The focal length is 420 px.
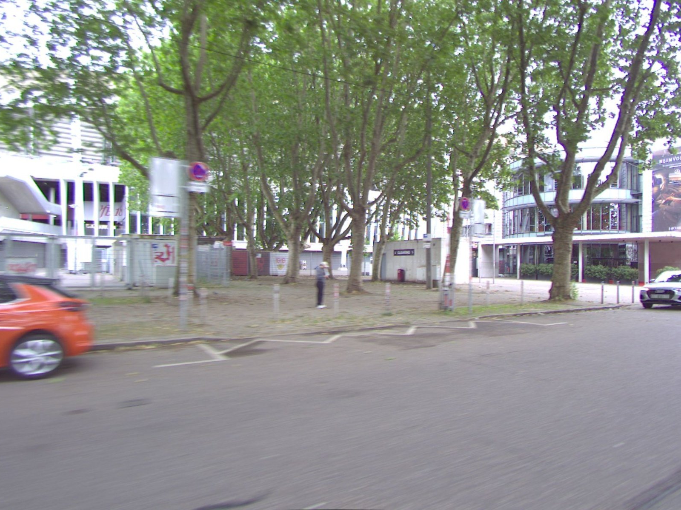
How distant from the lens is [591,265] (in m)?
41.6

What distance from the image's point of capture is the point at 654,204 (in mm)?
45174

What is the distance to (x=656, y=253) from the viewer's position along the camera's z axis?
144ft

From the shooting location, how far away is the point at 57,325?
19.2ft

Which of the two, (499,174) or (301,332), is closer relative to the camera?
(301,332)

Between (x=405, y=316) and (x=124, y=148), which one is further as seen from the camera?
(x=124, y=148)

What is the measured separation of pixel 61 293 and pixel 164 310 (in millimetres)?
6279

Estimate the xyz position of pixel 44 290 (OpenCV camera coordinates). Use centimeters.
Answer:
(-428, 49, 602)

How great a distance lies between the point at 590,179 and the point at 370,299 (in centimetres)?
1039

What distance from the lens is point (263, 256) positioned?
45.2 m

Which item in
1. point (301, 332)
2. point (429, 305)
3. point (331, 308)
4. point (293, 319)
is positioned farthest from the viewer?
point (429, 305)

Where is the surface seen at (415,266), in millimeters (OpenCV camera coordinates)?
(5993, 908, 33759)

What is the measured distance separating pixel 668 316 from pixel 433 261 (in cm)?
1552

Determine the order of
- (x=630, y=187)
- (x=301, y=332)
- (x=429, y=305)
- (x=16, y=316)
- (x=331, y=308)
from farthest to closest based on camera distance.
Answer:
(x=630, y=187), (x=429, y=305), (x=331, y=308), (x=301, y=332), (x=16, y=316)

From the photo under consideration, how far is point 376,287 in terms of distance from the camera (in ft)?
79.3

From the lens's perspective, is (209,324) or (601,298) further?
(601,298)

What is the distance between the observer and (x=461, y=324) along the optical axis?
11.0 meters

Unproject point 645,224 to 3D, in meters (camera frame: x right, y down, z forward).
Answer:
(33.19, -3.17, 45.85)

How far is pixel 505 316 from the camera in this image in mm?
12649

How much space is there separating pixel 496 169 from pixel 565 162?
11.4 metres

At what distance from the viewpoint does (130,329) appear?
8810 mm

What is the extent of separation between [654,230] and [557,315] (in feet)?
103

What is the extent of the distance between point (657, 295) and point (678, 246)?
32861 millimetres
